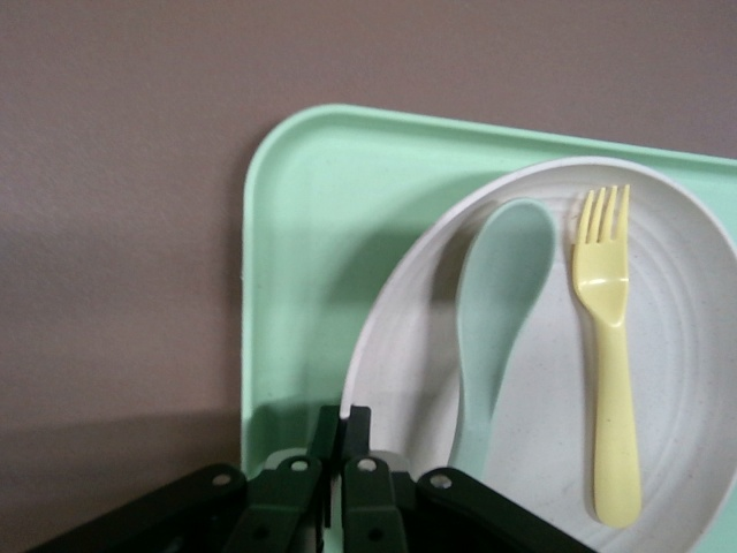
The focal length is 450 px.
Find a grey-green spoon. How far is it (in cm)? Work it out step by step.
Position in the image: (504, 271)
Endpoints: (458, 414), (529, 198)
Span in the image = √((529 - 458)² + (414 - 198)²) = 227 px
True span ≈ 8.6 cm
Depth = focal length × true span / span in the image = 450 × 8.6 / 227 = 17.0 cm
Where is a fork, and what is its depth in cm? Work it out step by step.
Position in the image: (600, 250)
Endpoints: (598, 190), (612, 525)
Span in the image = √((612 - 598)² + (525 - 190)²) = 335 px
True span ≈ 14.3 cm
Depth = focal length × true span / span in the image = 450 × 14.3 / 335 = 19.2 cm
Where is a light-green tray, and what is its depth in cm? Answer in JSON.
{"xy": [349, 181], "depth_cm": 16.4}
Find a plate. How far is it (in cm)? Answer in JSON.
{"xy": [682, 316], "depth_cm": 19.6}
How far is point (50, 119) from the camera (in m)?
0.134
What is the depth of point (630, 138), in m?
0.203
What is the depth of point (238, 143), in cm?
15.2
